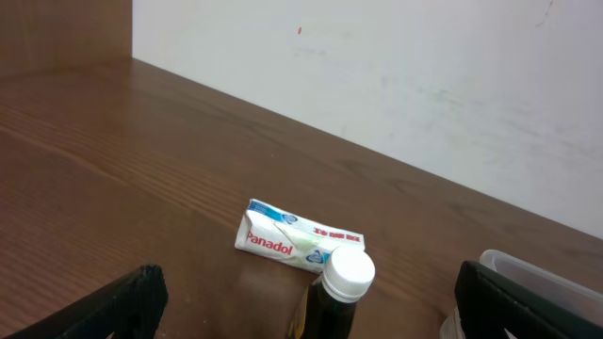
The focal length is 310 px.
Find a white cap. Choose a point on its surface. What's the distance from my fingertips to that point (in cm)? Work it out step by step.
Where the fingertips would meet: pixel (300, 278), depth ≈ 9.5 cm
White cap: pixel (349, 273), depth ≈ 18.3 cm
Forward = object depth - fingertip depth = 18.3 - 9.5 = 8.8 cm
Right of the fingertips ≈ 2.8 cm
Down from the fingertips ≈ 2.8 cm
Straight-line distance = √(forward² + right² + down²) = √(8.8² + 2.8² + 2.8²) = 9.6 cm
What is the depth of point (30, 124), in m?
0.391
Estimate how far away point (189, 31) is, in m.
0.623
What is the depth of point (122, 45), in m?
0.651
